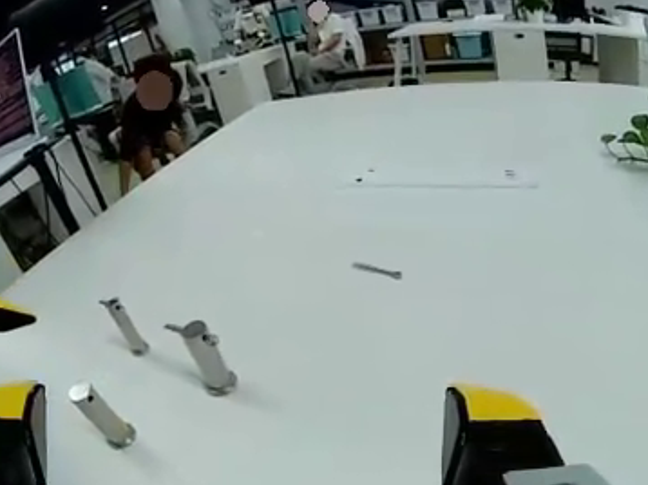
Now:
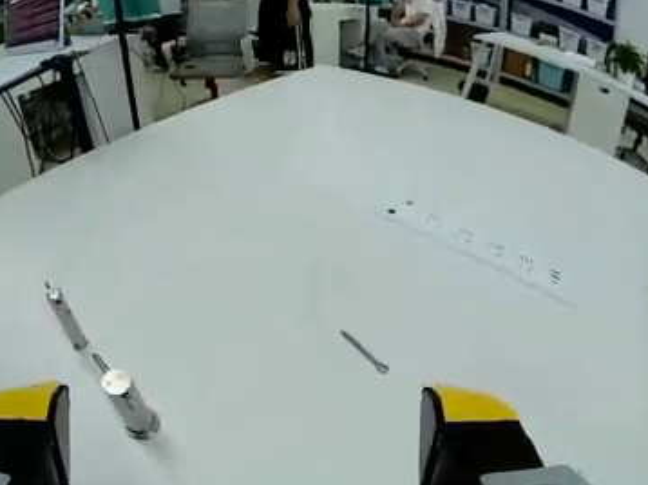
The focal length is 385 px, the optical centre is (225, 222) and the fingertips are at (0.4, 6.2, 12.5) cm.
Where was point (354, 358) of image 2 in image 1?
[370, 277]
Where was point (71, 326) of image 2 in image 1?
[131, 333]
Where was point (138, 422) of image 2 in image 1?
[217, 378]
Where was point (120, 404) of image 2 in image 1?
[201, 352]
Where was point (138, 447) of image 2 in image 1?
[221, 399]
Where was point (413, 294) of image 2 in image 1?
[399, 224]
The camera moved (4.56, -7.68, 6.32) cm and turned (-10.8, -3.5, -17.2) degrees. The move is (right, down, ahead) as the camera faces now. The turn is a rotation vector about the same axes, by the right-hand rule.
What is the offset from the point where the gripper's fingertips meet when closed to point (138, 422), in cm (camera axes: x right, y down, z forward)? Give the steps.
Match in image 1: (217, 378)
Lens distortion: too large to triangulate
Depth ≈ 22.7 cm
Right of the camera ≈ -5.8 cm
Down from the camera ≈ 13.3 cm
Offset = (right, down, depth) − fingertips = (-5.8, 13.3, 22.7) − (0.4, 6.2, 12.5) = (-6.2, 7.1, 10.2) cm
Between the fingers? no
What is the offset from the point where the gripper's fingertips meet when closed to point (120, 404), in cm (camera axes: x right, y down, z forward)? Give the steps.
Match in image 1: (201, 352)
Lens distortion: too large to triangulate
Depth ≈ 20.9 cm
Right of the camera ≈ -6.4 cm
Down from the camera ≈ 11.1 cm
Offset = (right, down, depth) − fingertips = (-6.4, 11.1, 20.9) − (0.4, 6.2, 12.5) = (-6.8, 4.9, 8.4) cm
Between the fingers? no
